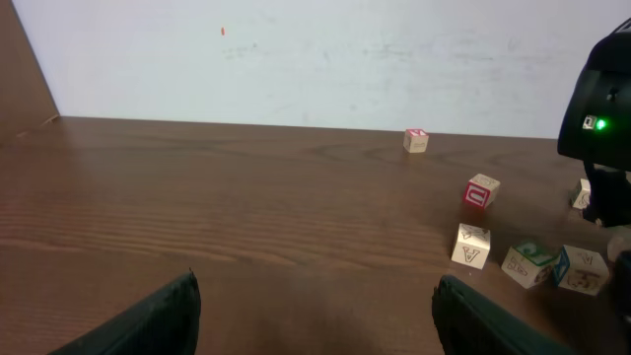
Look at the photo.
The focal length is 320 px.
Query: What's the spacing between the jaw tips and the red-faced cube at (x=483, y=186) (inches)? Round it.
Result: 14 in
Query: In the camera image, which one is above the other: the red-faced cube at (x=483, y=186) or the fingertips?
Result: the red-faced cube at (x=483, y=186)
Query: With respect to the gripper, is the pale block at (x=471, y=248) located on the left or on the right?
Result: right
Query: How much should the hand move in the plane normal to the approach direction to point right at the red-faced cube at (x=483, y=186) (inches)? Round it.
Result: 8 in to the right; 4 in down
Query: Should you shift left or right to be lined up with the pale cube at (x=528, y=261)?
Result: right
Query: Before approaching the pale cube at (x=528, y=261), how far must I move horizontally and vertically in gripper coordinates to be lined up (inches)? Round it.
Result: 8 in to the right; 5 in down
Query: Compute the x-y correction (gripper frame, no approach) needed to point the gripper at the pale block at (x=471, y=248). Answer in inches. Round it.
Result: 6 in to the right; 5 in down
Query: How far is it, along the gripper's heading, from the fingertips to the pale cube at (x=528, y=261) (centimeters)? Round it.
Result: 16 cm
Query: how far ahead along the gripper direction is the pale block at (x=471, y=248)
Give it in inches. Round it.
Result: 7 in
